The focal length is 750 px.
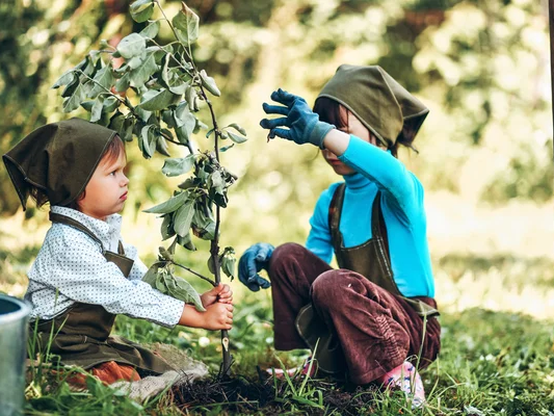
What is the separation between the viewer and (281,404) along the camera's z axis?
222 centimetres

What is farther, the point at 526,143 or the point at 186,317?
the point at 526,143

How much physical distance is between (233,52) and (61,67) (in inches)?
87.9

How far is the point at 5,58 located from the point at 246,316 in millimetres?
2522

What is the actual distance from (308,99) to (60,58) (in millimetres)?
2499

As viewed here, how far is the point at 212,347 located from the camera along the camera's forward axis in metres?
3.13

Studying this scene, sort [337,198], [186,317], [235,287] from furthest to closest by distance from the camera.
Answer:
[235,287] → [337,198] → [186,317]

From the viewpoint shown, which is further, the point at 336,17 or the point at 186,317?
the point at 336,17

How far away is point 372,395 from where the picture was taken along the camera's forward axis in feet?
7.59

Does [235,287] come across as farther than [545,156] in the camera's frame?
No

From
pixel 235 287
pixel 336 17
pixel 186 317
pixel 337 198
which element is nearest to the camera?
pixel 186 317

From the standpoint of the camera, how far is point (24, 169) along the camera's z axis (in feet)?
7.36

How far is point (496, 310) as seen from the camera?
14.0ft

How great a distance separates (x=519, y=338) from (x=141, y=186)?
2.89 meters

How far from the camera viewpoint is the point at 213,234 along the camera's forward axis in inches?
90.6

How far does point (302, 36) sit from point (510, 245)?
2.55 m

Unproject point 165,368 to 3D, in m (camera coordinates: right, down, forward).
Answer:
(-0.36, 0.52, 2.44)

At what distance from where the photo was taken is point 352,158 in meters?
2.36

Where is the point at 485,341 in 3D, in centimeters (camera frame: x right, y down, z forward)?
(98, 62, 352)

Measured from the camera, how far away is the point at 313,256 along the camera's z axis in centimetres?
269

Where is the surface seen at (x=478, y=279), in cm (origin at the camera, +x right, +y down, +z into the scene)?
(133, 47, 495)

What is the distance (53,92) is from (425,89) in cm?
415

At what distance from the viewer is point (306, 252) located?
2674mm
